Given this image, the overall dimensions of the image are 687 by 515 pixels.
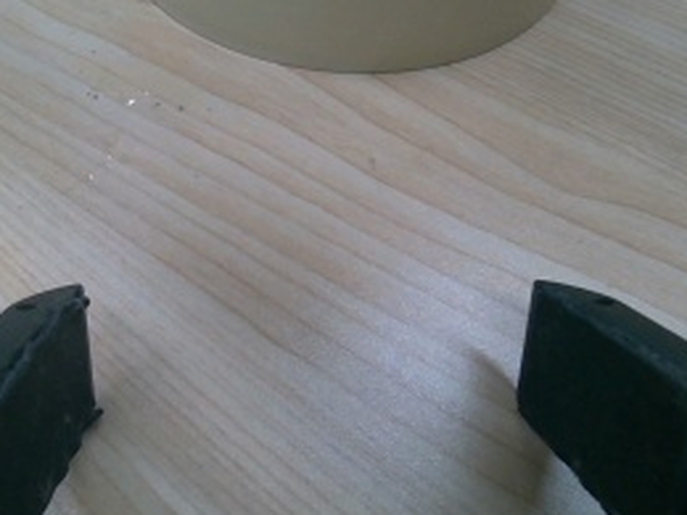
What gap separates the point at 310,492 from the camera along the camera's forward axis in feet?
0.310

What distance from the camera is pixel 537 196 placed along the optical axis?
13.3 cm

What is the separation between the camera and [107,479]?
0.296ft

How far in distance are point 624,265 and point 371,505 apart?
73 mm

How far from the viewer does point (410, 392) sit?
106 mm

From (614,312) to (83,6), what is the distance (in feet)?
0.481

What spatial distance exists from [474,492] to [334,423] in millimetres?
25

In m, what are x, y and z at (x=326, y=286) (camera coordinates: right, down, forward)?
(-0.004, 0.006, 0.115)

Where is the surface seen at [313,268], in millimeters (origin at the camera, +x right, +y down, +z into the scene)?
(-6, 2, 117)

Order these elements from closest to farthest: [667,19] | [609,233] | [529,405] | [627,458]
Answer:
[627,458] → [529,405] → [609,233] → [667,19]

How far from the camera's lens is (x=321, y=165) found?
0.428ft

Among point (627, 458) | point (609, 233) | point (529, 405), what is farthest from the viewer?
point (609, 233)

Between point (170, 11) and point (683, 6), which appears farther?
point (683, 6)

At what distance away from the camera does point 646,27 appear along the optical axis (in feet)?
0.549

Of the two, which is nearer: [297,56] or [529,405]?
[529,405]

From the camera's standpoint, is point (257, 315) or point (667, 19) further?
point (667, 19)

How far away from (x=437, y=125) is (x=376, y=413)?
7.2 centimetres

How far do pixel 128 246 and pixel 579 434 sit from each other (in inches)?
3.38

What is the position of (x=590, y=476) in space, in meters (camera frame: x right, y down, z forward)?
(0.031, 0.028, 0.079)

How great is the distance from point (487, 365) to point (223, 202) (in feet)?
0.204

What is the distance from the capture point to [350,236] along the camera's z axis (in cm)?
12.2

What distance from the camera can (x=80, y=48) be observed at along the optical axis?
0.461 ft

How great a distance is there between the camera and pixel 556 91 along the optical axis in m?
0.151
